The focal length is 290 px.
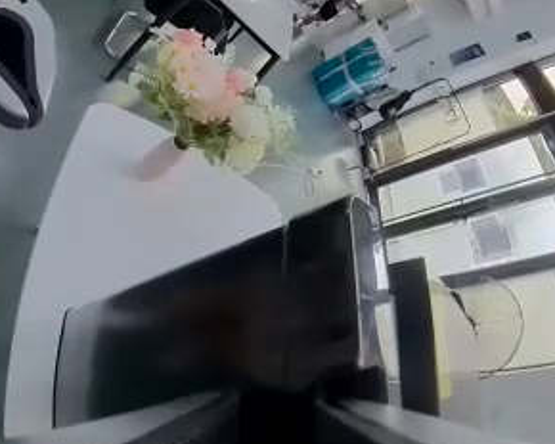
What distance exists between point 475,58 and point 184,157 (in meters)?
4.22

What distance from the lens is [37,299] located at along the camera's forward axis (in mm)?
364

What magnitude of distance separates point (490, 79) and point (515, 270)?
8.300 feet

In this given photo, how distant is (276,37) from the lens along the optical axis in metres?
1.39

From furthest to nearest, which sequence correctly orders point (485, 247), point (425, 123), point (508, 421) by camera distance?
point (425, 123) → point (485, 247) → point (508, 421)

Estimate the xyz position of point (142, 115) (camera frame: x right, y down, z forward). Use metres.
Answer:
(-0.753, -0.608, 1.519)

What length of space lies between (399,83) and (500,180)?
1.97 meters

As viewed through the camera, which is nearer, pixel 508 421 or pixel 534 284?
pixel 508 421

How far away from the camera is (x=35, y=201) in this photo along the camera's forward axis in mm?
977

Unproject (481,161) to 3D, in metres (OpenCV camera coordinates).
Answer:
(2.413, -0.766, 3.017)

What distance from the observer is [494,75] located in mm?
3115

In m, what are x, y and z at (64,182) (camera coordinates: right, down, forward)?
(-0.376, -0.077, 0.448)

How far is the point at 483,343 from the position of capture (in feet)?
7.77

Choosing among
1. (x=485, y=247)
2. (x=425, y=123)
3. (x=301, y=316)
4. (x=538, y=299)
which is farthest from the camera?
(x=425, y=123)

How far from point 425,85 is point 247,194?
3.83 metres

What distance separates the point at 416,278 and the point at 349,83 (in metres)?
3.82

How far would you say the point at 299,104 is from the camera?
10.296 ft

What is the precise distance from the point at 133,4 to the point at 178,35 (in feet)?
6.68

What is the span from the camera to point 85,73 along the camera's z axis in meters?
1.30

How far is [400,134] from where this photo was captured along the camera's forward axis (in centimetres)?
385.7

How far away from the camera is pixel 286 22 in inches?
61.62

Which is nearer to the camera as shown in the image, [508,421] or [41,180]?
[41,180]

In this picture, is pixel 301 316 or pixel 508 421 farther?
pixel 508 421
